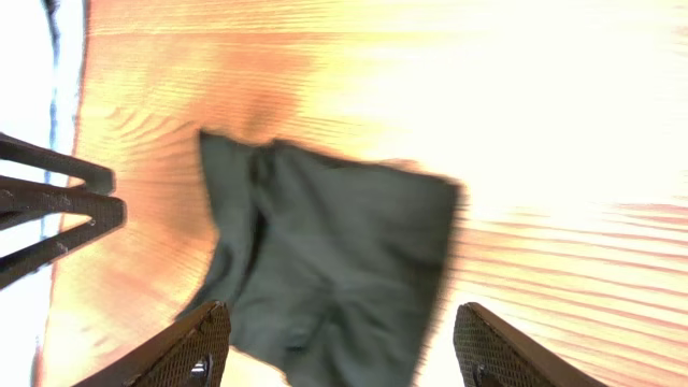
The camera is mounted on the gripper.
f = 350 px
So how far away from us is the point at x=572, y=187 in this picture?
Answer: It's about 21.4cm away.
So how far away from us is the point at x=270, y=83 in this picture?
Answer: It's about 31.3cm away.
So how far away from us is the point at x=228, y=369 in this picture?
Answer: It's about 34.1cm away.
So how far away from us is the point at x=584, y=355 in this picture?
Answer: It's about 21.3cm away.
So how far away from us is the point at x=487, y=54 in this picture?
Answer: It's about 23.4cm away.
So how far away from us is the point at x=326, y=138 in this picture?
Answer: It's about 28.9cm away.
